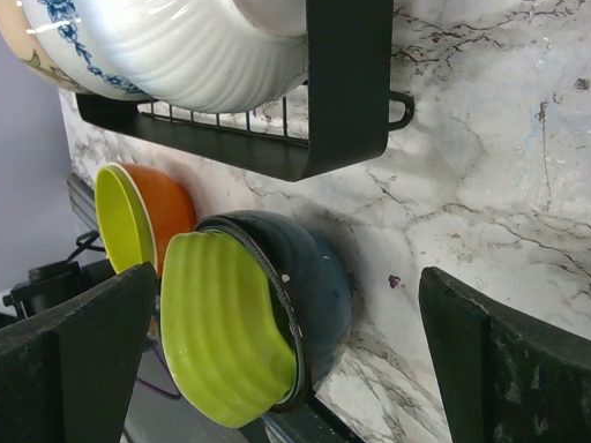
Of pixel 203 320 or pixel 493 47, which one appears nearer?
pixel 493 47

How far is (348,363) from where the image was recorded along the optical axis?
0.314 meters

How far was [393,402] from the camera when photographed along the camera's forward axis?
28.8cm

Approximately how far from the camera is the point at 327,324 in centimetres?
23.7

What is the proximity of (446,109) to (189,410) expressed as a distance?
56.3cm

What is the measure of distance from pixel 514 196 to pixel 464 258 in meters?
0.041

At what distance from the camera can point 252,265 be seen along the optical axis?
235 millimetres

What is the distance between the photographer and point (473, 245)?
0.212 m

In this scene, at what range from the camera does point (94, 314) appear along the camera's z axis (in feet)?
0.356

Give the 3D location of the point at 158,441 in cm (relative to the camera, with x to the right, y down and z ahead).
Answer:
(-24.7, 39.7, 81.8)

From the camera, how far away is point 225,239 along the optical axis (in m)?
0.248

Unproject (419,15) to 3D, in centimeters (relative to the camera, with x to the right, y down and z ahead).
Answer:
(5.6, -9.3, 20.1)

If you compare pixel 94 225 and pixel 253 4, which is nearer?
pixel 253 4

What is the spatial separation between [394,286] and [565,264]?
0.318ft

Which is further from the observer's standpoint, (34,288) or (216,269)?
(34,288)

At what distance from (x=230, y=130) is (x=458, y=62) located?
0.155 metres

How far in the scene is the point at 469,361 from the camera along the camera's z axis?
0.342 feet

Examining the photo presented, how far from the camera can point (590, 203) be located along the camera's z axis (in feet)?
0.551

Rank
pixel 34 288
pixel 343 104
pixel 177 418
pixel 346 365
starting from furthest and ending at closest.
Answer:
pixel 177 418 → pixel 34 288 → pixel 346 365 → pixel 343 104

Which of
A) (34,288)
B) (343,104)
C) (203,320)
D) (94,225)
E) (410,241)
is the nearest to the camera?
(343,104)

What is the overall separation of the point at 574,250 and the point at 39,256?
2.812 ft

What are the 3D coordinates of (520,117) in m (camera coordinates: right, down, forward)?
(0.090, -0.042, 0.179)

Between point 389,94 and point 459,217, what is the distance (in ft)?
0.221
